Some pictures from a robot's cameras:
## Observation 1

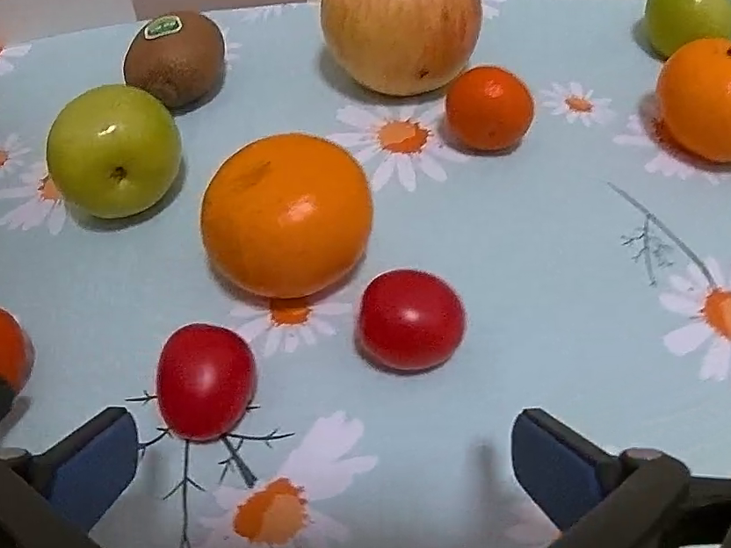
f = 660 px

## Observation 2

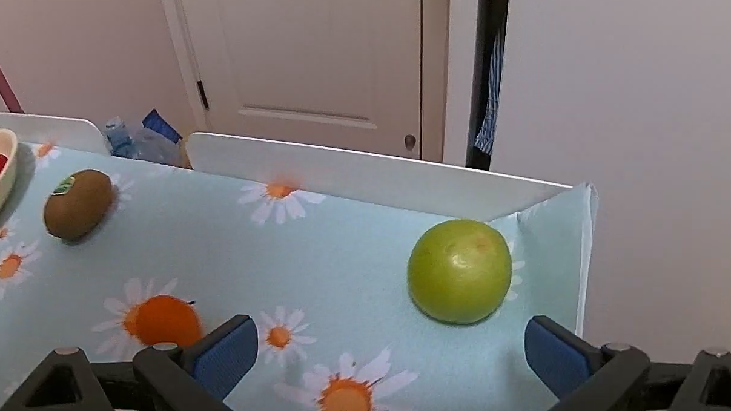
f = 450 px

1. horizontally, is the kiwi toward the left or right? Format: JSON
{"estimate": "left"}
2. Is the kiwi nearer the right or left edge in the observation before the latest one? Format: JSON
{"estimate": "left"}
